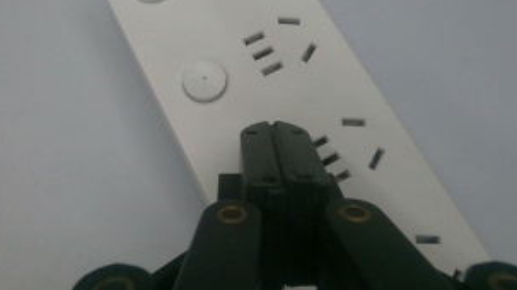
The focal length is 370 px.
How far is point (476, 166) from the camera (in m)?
0.15
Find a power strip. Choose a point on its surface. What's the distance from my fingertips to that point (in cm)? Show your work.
Where the fingertips would meet: pixel (260, 151), depth ≈ 11.2 cm
Power strip: pixel (246, 57), depth ≈ 12.4 cm
Forward = object depth − fingertip depth = 12.4 − 11.2 = 1.2 cm
Right of the fingertips ≈ -0.4 cm
Down from the fingertips ≈ -3.1 cm
Straight-line distance = √(forward² + right² + down²) = √(1.2² + (-0.4)² + (-3.1)²) = 3.3 cm
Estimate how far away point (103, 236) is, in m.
0.14
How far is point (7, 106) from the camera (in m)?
0.15
